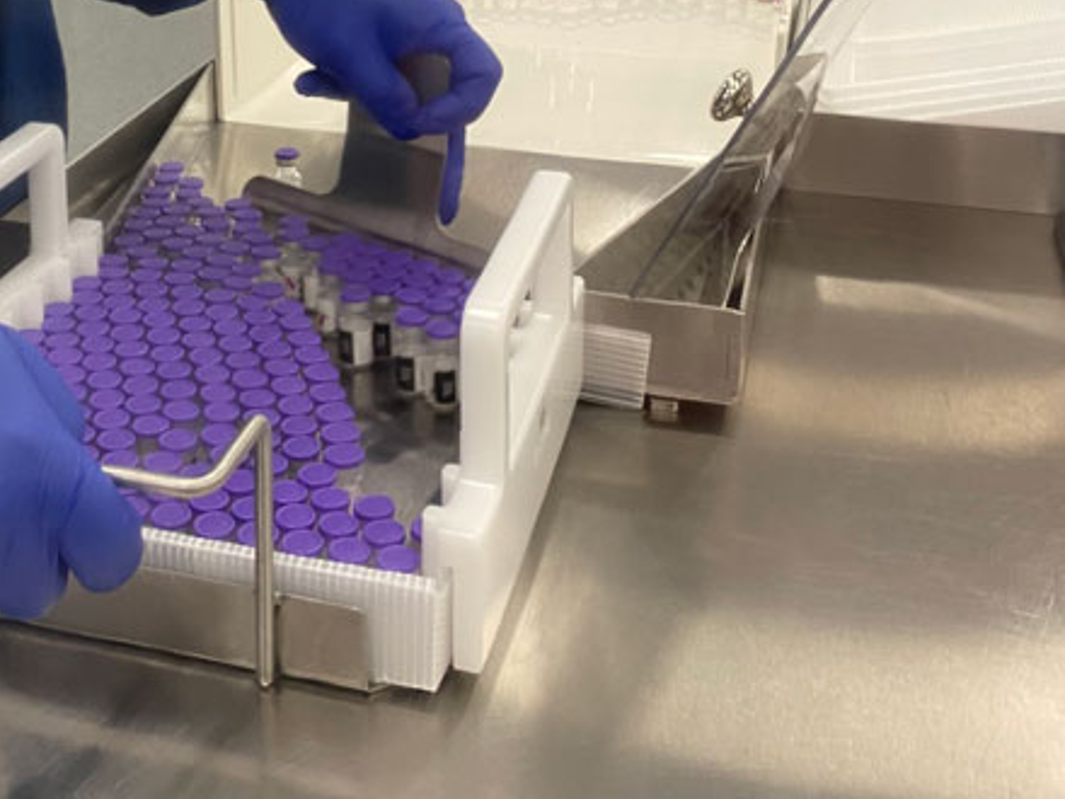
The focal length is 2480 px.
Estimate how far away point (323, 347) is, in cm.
93.8
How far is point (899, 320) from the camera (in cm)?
101.4
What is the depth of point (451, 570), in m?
0.789
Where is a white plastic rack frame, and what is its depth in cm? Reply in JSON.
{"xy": [492, 405], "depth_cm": 80.5}
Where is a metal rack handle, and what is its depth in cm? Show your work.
Location: (262, 524)
Edges: (214, 463), (274, 681)
Size in pixels = sqrt((274 - 214)^2 + (681 - 463)^2) = 226 px
Real size: about 6.9 cm
Depth = focal length * real size / size in pixels = 2480 * 6.9 / 226 = 75.7 cm
